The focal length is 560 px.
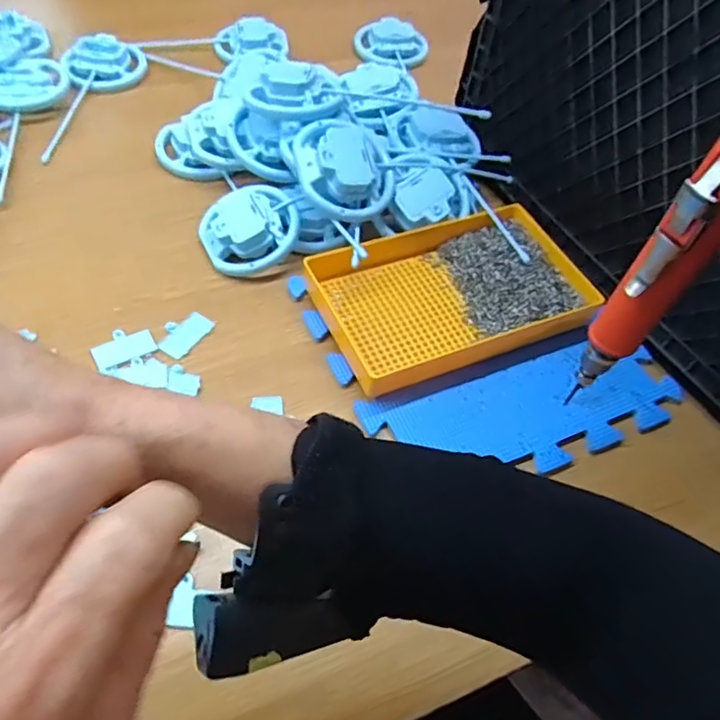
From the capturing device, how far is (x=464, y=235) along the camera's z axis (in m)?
0.61

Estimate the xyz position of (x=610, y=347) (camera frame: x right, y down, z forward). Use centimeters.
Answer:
(17.0, -0.6, 39.0)

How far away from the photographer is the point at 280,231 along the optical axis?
0.57 metres

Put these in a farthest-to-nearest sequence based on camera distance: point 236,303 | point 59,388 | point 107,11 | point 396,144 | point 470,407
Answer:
point 107,11, point 396,144, point 236,303, point 470,407, point 59,388

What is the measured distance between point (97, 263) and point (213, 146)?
185 millimetres

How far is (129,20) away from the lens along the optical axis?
1.47 meters

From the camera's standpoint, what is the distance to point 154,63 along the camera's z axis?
80.2 centimetres

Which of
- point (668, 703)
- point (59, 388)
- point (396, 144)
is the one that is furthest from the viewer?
point (396, 144)

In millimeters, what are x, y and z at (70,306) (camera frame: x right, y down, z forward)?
(-275, -48, 529)

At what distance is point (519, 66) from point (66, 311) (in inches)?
20.00

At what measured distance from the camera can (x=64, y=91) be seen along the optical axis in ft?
2.38

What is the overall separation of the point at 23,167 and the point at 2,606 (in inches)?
26.23

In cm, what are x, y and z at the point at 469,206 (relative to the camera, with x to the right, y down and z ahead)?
(11.7, -16.1, 63.0)

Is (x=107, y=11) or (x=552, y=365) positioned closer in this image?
(x=552, y=365)

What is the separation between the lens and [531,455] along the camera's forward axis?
47.0 cm

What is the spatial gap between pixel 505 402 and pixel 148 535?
0.41 metres

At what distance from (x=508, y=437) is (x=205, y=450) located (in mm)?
345

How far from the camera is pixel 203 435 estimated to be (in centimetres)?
19.1

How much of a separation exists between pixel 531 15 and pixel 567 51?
0.205 feet

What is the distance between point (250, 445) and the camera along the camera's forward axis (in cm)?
19.6

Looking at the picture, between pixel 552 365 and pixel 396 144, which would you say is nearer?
pixel 552 365

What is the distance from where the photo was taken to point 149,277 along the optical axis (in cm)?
56.8

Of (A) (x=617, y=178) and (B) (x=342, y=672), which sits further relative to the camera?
(A) (x=617, y=178)
